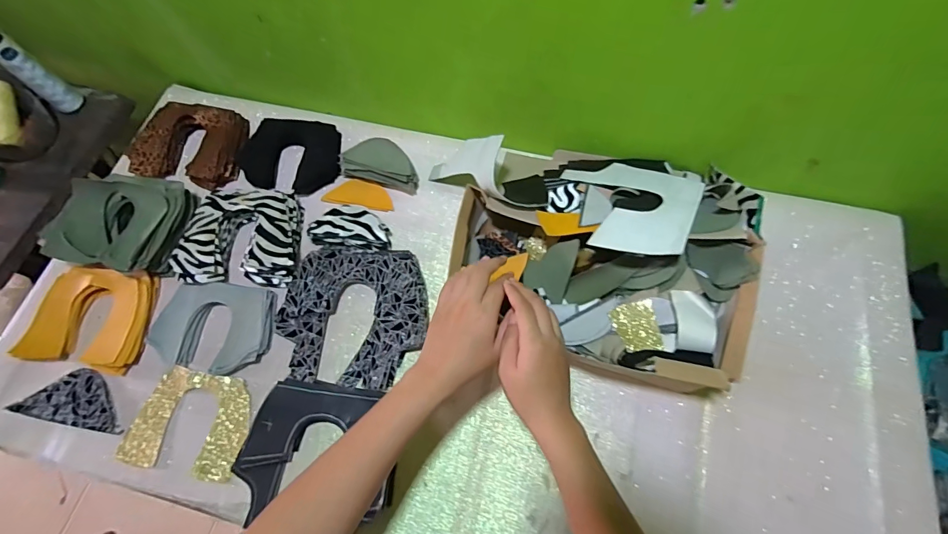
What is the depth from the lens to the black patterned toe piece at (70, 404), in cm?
55.5
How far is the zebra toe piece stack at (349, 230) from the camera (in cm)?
62.0
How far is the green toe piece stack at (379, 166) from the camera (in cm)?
65.5
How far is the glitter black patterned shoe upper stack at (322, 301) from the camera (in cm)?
56.7
